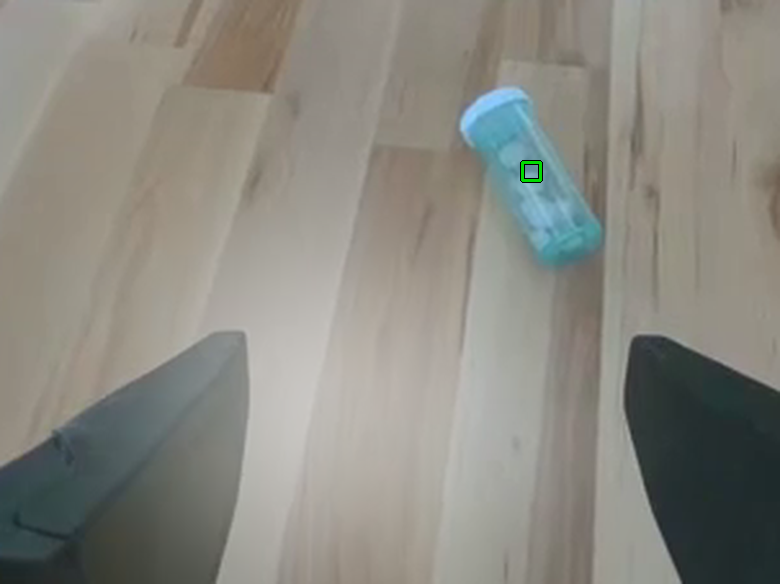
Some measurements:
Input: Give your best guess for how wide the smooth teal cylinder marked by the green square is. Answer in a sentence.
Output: The real-world width of the smooth teal cylinder marked by the green square is close to 2.5 centimetres.
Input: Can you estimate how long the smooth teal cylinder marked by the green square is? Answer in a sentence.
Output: The longest measurement of the smooth teal cylinder marked by the green square is around 6.7 centimetres.
